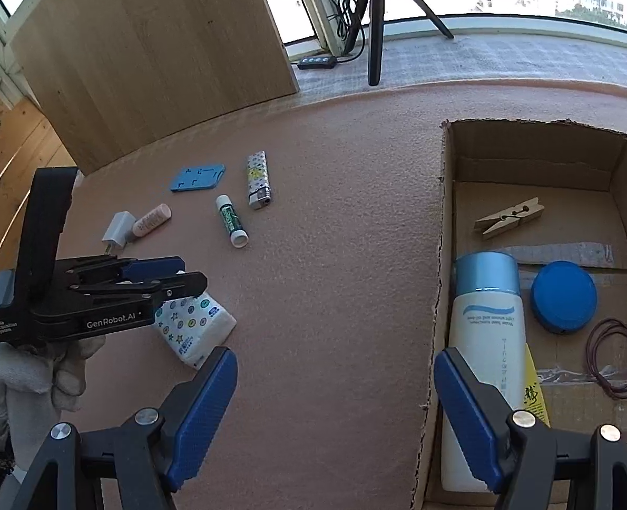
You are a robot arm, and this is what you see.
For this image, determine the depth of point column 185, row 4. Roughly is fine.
About 334 millimeters.
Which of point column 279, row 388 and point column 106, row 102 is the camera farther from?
Point column 106, row 102 is the more distant one.
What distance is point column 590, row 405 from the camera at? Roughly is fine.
129 millimeters.
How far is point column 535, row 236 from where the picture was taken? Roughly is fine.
Depth: 202 millimeters.
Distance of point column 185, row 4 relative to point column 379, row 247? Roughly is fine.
Best guess: 432 millimeters.
